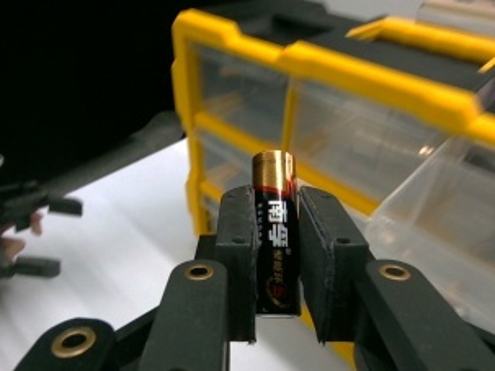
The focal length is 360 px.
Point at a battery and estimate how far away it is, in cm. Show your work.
Location: (273, 177)
Edges: (273, 150), (279, 314)
Size in pixels = √((279 - 273)² + (314 - 150)²) = 164 px
True size ≈ 4.2 cm
Depth = focal length · true size / size in pixels = 360 · 4.2 / 164 = 9.2 cm
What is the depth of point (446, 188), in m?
0.204
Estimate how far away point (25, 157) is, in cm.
130.8
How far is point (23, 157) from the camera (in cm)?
130.2
